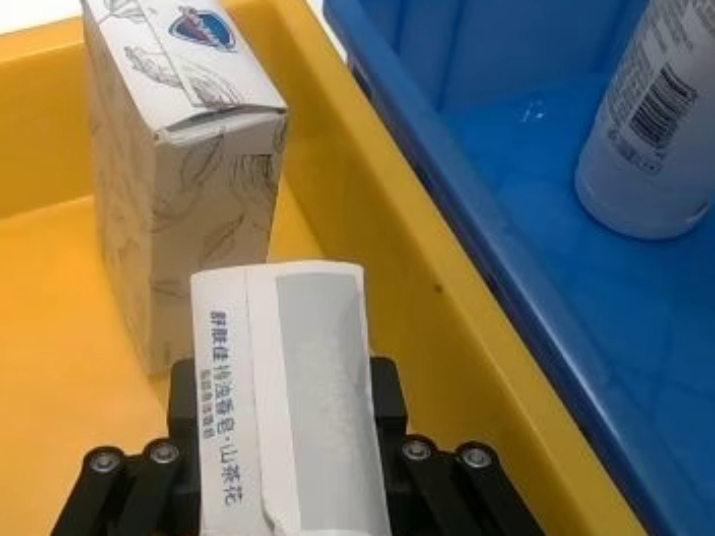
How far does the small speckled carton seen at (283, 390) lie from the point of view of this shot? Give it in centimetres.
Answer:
14.4
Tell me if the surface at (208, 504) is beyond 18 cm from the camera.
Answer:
no
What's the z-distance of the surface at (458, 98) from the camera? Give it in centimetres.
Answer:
32.9
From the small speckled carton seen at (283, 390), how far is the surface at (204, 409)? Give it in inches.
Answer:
0.6
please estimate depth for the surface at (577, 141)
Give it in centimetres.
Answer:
33.3
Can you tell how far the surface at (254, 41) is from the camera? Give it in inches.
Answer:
10.7
